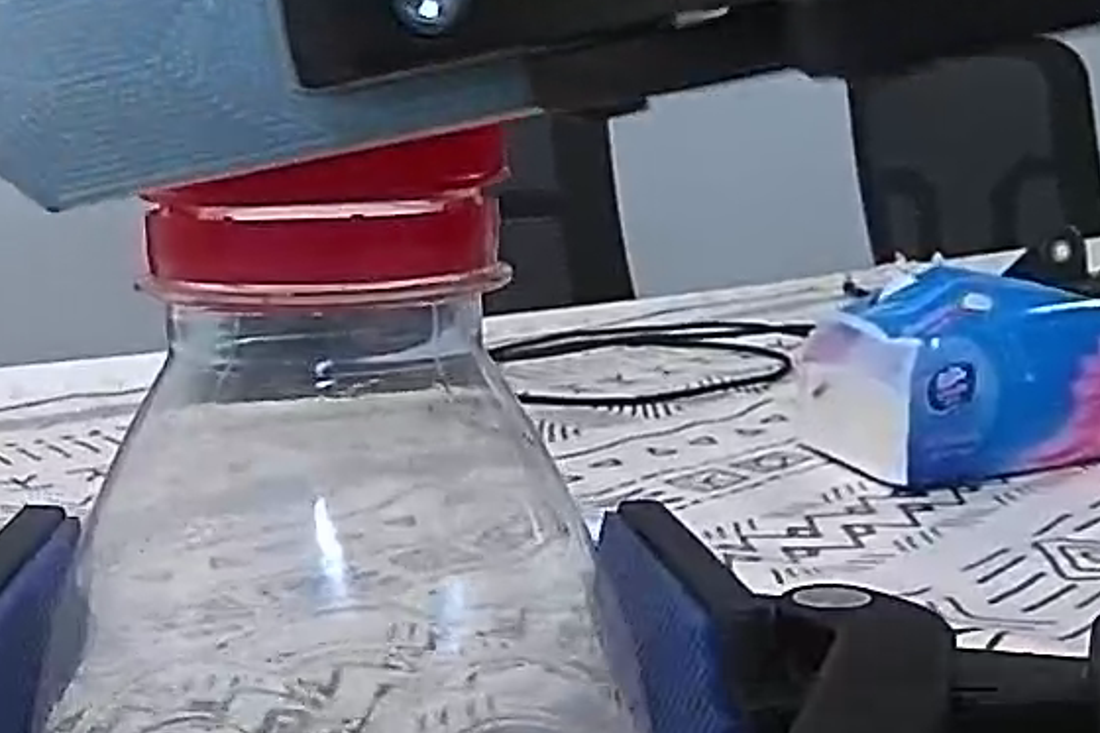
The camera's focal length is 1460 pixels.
The longest side of the red cap @ column 401, row 215 is approximately three centimetres.
The distance from the camera to the red cap @ column 401, row 215 is eleven centimetres.
The 3D distance between the blue tissue box @ column 957, row 374 and the red cap @ column 401, row 215 comes to fifty-three centimetres.
